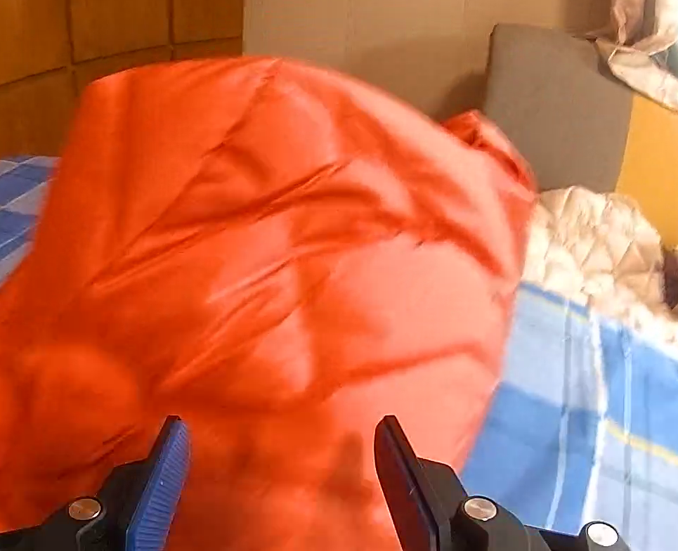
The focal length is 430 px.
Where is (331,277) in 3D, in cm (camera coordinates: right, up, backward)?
(-0.3, -0.1, -16.0)

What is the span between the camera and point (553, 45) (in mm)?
855

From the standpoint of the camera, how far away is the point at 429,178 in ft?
0.589

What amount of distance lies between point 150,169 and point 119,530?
5.12 inches

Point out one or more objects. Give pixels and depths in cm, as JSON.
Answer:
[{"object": "grey cushion", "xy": [556, 109], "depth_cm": 88.1}, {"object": "cream quilted garment", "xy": [598, 257], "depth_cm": 76.5}, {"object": "jacket", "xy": [253, 286], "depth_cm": 15.1}]

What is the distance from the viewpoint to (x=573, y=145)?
2.908 ft

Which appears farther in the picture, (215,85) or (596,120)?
(596,120)

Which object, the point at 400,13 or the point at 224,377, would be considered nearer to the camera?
the point at 224,377

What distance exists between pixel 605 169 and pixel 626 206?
10.7cm

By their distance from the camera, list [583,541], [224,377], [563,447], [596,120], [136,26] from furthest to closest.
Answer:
[136,26]
[596,120]
[563,447]
[224,377]
[583,541]

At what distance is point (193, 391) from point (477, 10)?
53.13 inches

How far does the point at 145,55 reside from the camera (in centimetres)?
108.4

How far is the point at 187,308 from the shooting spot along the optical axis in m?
0.143

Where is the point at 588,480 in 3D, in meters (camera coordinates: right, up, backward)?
(0.197, -0.147, -0.267)

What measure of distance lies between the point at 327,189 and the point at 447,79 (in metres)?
1.266

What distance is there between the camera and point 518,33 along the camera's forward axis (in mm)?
885

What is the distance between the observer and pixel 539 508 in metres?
0.246

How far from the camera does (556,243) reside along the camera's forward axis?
2.519 ft
